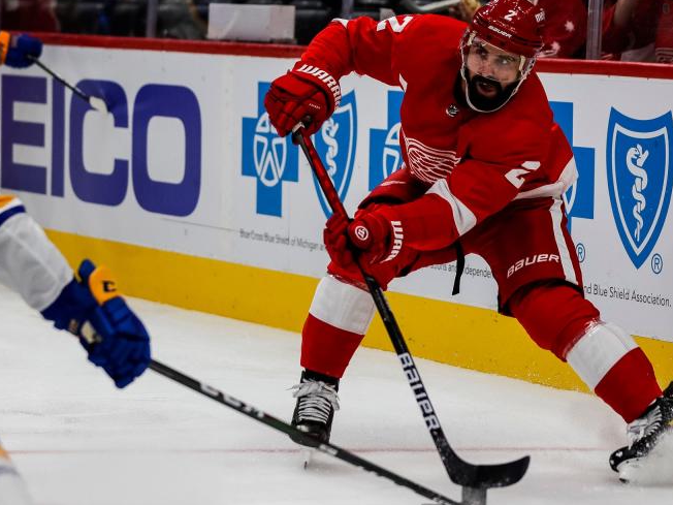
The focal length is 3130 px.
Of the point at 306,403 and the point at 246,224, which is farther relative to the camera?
the point at 246,224

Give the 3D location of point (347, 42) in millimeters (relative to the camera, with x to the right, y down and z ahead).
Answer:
(26, -511, 7632)

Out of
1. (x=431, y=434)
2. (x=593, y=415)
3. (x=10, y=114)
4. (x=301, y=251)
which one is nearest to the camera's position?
(x=431, y=434)

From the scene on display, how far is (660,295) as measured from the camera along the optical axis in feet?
28.4

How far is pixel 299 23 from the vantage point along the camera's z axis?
1111 cm

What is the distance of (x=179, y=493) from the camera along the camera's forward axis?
6.62 meters

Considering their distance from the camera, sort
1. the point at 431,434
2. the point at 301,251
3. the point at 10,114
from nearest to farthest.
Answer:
the point at 431,434 < the point at 301,251 < the point at 10,114

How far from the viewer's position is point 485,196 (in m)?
6.76

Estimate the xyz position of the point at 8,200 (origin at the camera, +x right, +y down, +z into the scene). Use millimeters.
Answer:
(-515, -81, 4921)

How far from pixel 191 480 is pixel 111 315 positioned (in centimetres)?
198

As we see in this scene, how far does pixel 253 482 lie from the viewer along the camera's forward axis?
6.91 m

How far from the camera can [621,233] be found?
8890 mm

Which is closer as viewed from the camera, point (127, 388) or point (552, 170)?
point (552, 170)

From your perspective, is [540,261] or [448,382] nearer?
[540,261]

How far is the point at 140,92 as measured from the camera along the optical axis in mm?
12115

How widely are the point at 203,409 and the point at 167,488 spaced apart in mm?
1764

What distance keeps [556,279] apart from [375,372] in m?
2.52

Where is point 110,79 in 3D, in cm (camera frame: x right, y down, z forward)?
(-90, -69, 1244)

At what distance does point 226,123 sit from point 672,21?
2.77 meters

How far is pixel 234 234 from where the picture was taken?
11.4 metres

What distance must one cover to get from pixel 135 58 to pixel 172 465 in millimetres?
5156

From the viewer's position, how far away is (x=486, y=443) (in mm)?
7896

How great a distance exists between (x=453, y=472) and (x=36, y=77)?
22.7 ft
